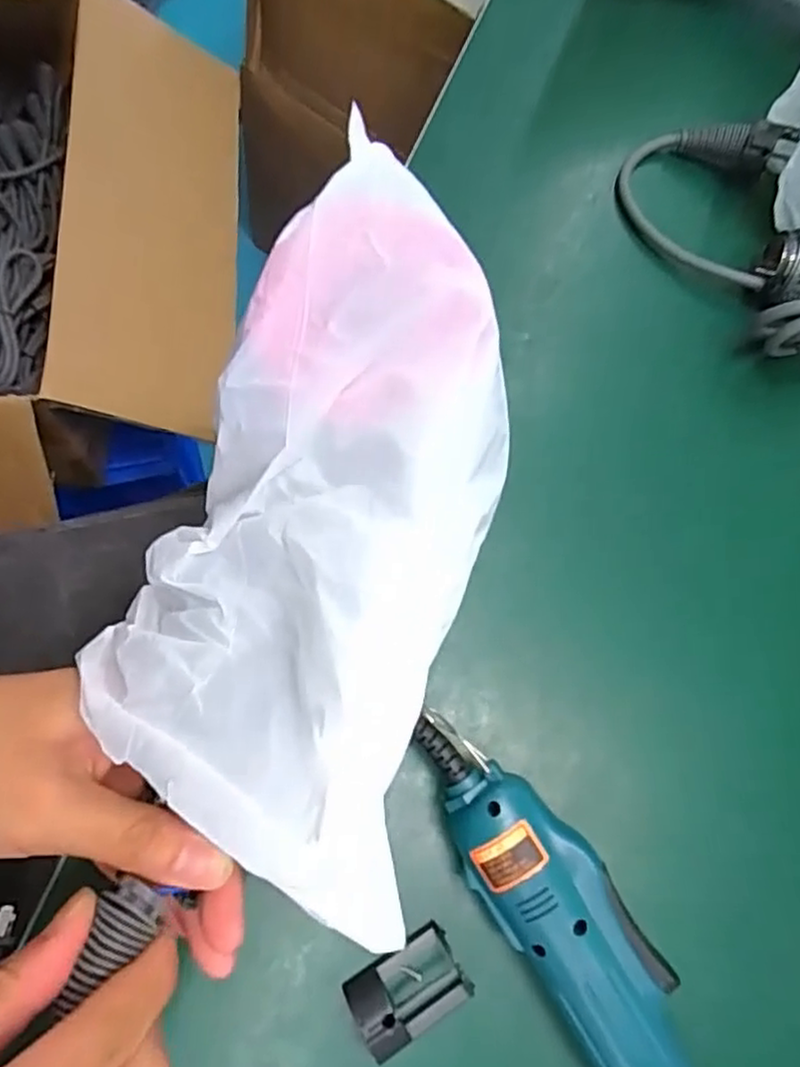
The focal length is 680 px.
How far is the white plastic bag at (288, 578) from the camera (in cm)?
22.3
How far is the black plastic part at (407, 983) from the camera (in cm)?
26.3
